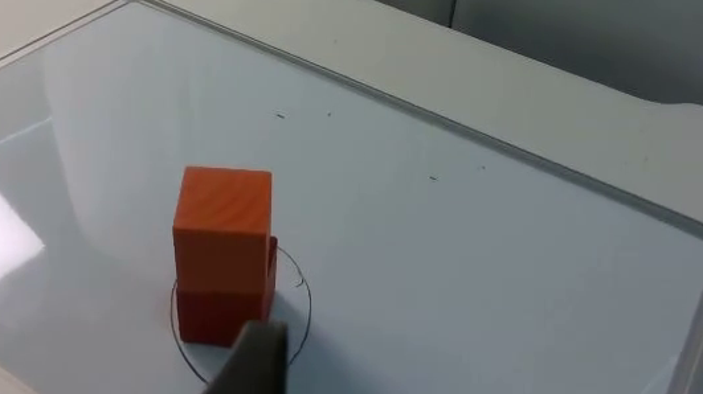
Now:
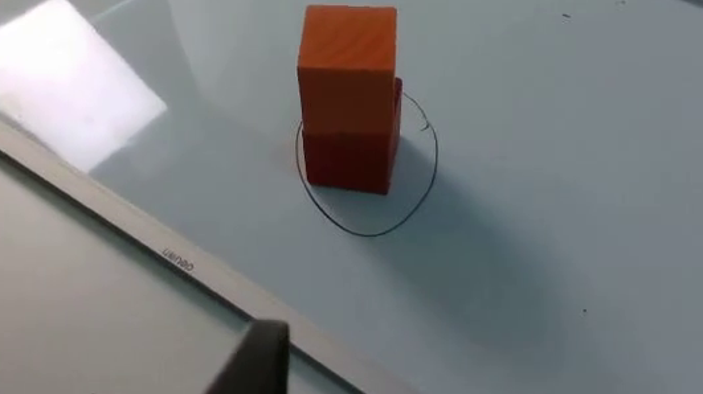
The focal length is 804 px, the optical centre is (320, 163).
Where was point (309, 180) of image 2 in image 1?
[181, 337]
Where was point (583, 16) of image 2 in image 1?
[448, 180]
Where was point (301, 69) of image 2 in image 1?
[176, 229]
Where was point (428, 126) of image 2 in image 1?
[303, 282]
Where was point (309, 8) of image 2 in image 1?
[187, 169]
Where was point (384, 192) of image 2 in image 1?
hidden
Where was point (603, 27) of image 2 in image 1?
[465, 191]
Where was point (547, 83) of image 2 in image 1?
[415, 243]
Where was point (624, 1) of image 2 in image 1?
[484, 168]
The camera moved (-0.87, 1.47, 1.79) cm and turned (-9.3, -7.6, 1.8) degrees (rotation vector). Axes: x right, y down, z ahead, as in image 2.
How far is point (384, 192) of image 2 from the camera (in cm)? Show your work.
Match in image 1: hidden, so can't triangulate
Depth: about 47.7 cm
